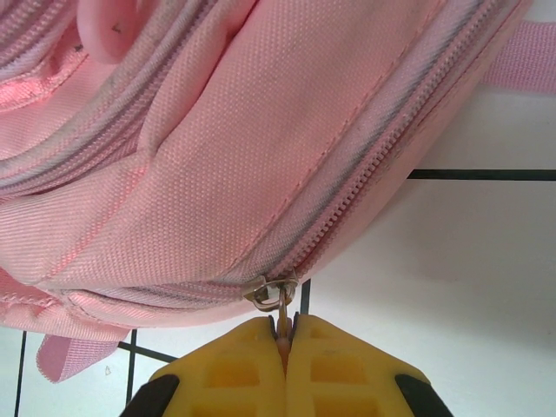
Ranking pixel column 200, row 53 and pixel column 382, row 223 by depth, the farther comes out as pixel column 382, row 223.
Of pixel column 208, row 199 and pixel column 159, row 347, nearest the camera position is pixel column 208, row 199.
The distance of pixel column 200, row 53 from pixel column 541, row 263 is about 12.9 cm.
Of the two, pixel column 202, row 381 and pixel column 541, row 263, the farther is pixel column 541, row 263.
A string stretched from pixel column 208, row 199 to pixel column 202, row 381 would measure 4.1 cm.
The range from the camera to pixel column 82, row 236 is 9.2 cm.
